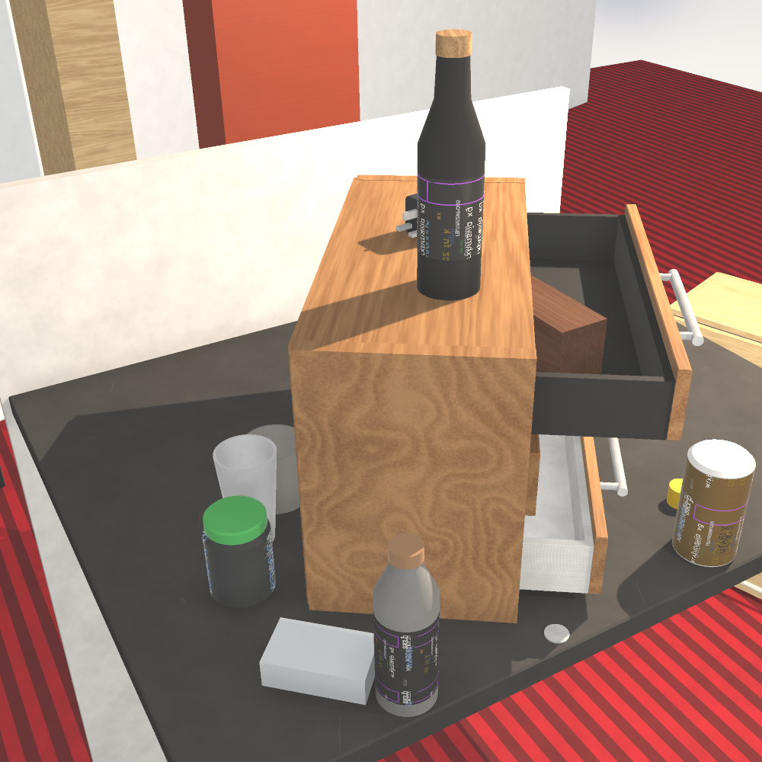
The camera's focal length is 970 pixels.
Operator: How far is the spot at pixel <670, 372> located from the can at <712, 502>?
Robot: 19.8 centimeters
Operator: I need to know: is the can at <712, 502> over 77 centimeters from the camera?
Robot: yes
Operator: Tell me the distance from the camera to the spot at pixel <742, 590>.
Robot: 217.2 centimeters
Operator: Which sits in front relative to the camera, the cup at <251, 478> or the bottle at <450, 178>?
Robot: the bottle
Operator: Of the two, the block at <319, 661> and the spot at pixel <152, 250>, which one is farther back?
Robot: the spot at pixel <152, 250>
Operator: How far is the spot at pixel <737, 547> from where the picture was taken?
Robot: 101.0 centimeters
